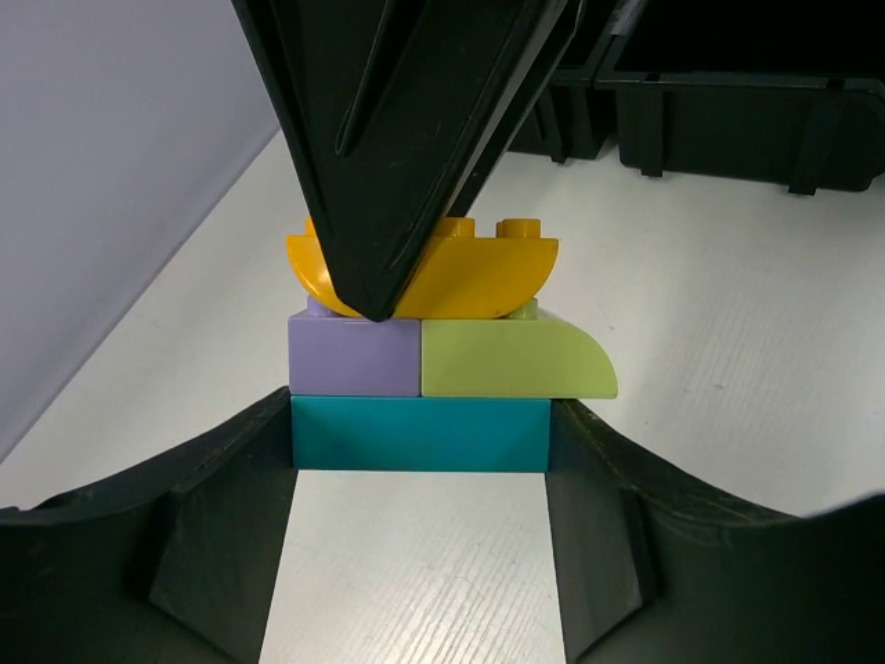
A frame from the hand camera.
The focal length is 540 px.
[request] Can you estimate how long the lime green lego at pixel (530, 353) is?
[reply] 4.2 cm
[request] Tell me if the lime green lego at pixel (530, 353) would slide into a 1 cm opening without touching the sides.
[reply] nope
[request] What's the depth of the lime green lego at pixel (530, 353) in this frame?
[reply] 12.7 cm
